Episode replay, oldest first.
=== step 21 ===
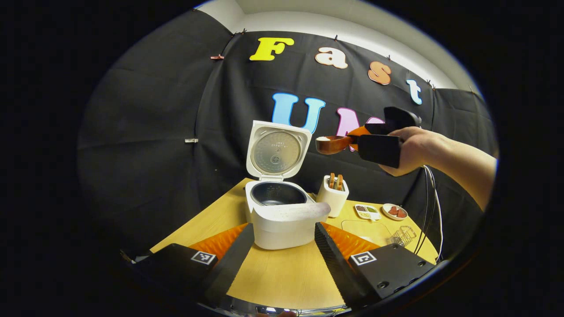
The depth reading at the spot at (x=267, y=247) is 0.342 m.
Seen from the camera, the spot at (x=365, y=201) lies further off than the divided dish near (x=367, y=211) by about 0.238 m.
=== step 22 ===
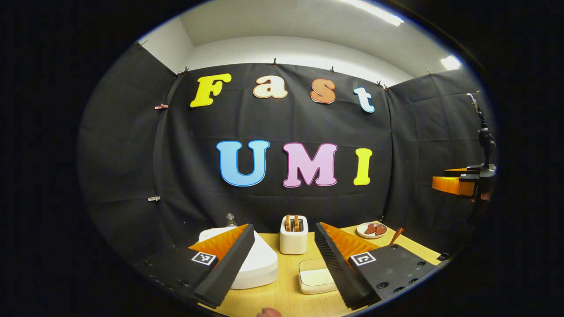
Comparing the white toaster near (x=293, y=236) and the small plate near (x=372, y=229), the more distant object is the small plate.
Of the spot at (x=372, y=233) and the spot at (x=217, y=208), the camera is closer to the spot at (x=372, y=233).
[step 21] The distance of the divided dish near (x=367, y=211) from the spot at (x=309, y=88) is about 0.923 m.
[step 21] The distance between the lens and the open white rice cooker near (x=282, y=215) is 0.320 m.
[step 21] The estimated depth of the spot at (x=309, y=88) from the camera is 0.782 m.
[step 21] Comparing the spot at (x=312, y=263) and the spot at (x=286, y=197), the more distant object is the spot at (x=286, y=197).
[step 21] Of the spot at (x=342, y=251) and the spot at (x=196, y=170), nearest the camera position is the spot at (x=342, y=251).
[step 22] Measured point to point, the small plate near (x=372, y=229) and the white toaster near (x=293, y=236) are 0.546 m apart.
